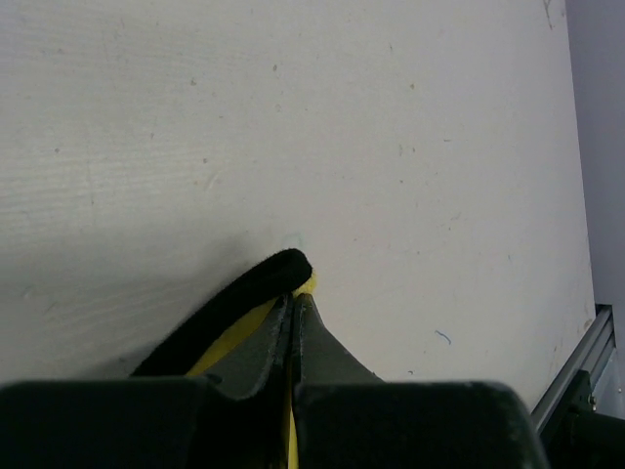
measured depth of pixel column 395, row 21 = 0.247 metres.
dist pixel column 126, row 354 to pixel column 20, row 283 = 0.039 metres.
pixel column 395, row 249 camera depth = 0.236 metres.
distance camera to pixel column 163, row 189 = 0.140 metres.
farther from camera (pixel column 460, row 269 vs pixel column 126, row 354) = Pixel column 460, row 269.
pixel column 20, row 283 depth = 0.110 metres.
